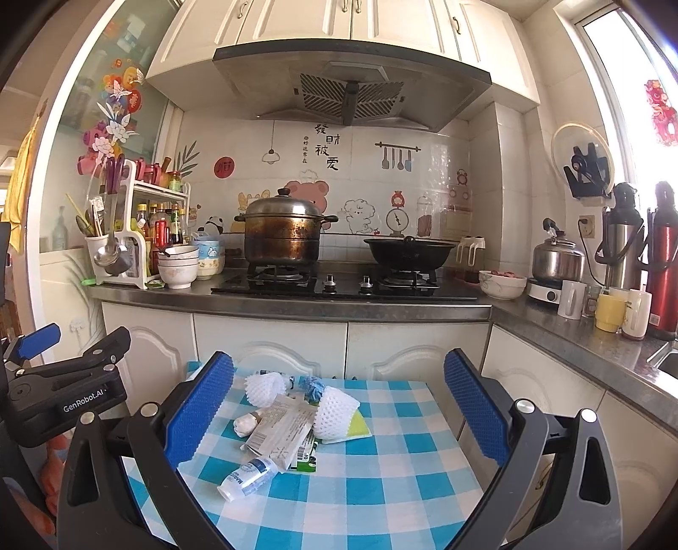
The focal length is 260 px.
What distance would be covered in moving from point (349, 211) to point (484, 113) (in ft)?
2.66

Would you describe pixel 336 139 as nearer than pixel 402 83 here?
No

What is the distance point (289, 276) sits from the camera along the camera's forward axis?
2.679 feet

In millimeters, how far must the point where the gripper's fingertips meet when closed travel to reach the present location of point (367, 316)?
482

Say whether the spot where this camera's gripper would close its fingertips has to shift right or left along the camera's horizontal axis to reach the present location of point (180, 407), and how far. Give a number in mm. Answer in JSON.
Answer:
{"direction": "left", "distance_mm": 55}

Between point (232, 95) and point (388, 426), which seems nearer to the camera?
point (388, 426)

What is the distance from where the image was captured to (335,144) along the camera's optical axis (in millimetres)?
1048

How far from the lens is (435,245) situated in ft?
2.48

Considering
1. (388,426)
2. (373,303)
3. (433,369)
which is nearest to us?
(388,426)

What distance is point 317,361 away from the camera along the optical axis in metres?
0.65

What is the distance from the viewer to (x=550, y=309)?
578 millimetres

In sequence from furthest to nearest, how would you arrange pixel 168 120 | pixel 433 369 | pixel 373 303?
pixel 168 120
pixel 433 369
pixel 373 303

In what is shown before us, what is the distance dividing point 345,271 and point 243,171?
0.64 m

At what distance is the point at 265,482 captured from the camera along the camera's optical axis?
296 mm

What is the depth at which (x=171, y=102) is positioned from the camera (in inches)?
33.56

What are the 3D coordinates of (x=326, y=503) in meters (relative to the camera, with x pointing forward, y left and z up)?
(0.269, 0.021, -0.318)

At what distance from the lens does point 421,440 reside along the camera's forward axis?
415mm

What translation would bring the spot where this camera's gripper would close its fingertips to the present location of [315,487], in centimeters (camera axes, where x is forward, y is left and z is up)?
(17.1, 3.9, -27.5)

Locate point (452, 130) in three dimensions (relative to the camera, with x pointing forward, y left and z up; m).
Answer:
(1.051, -0.552, 0.739)

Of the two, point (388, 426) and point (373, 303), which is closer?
point (388, 426)

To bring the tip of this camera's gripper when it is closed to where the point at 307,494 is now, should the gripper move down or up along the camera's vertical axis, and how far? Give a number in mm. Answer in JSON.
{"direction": "down", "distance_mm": 276}

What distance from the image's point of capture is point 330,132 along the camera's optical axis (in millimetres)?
1036

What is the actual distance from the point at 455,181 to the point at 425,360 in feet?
2.87

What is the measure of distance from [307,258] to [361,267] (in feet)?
1.15

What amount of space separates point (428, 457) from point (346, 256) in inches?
34.76

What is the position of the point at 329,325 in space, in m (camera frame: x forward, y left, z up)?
(0.632, 0.027, -0.111)

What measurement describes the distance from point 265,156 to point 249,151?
3.31 inches
